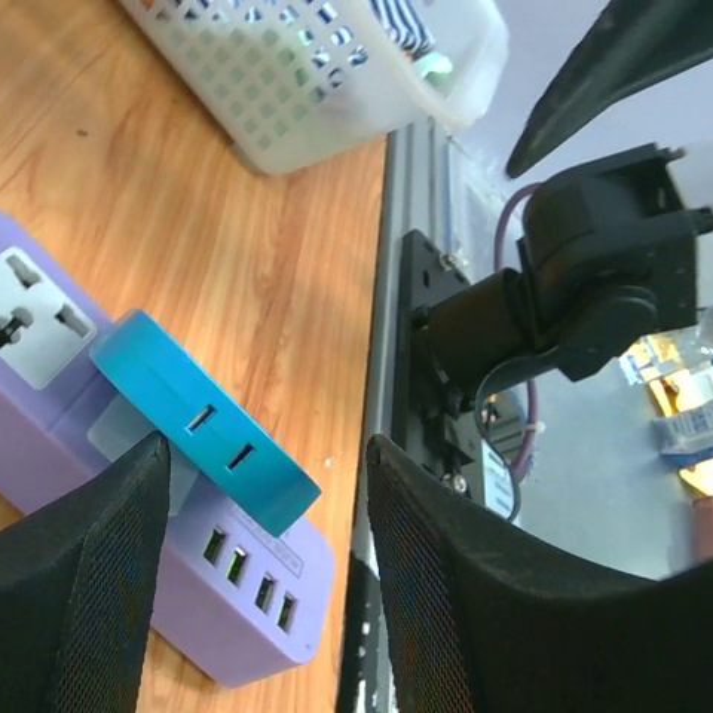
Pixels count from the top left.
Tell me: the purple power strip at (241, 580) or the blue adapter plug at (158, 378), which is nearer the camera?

the blue adapter plug

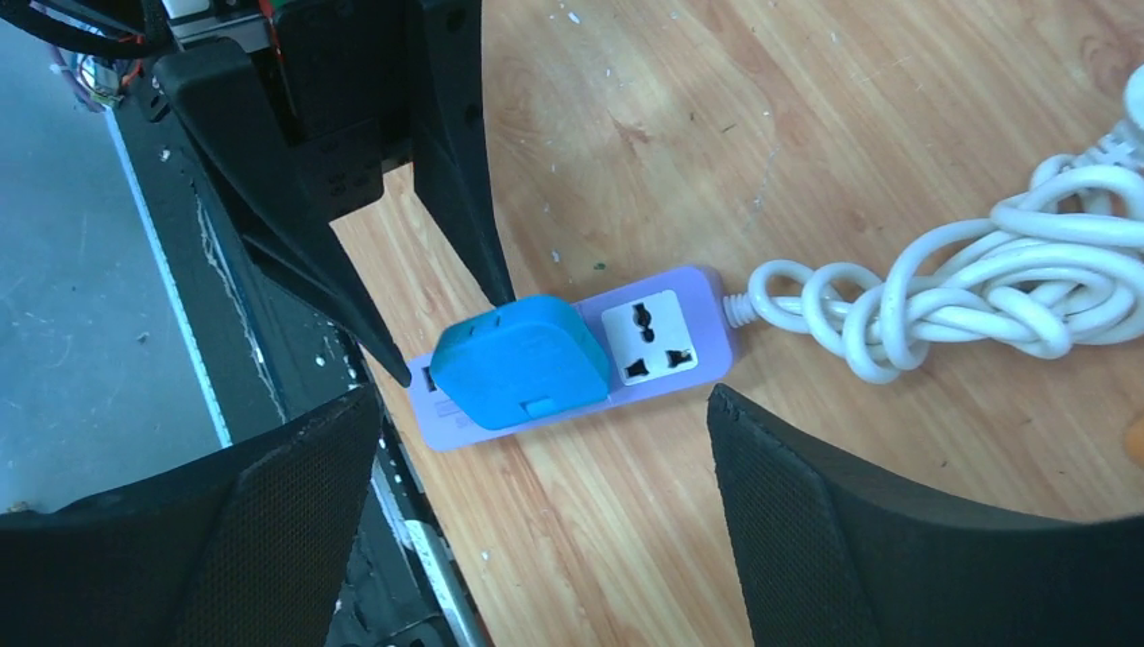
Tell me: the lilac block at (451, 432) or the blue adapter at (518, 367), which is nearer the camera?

the blue adapter

